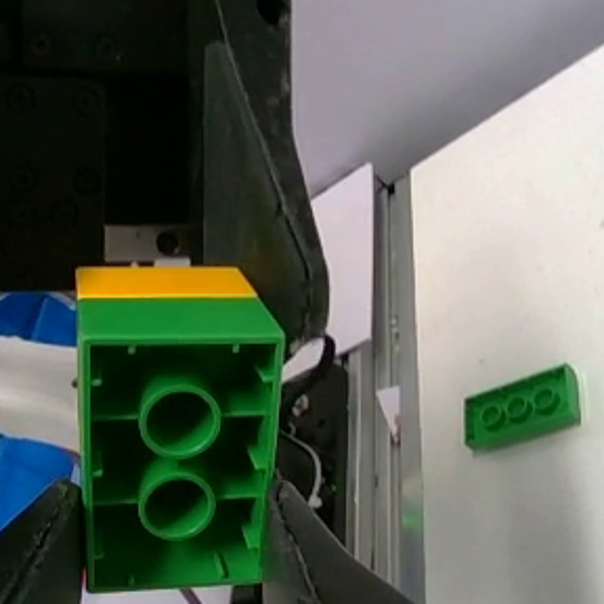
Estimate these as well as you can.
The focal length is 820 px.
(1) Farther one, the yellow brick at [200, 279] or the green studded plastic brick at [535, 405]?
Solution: Looks like the green studded plastic brick.
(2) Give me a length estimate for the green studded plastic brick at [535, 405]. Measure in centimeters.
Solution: I'd say 6.7cm.
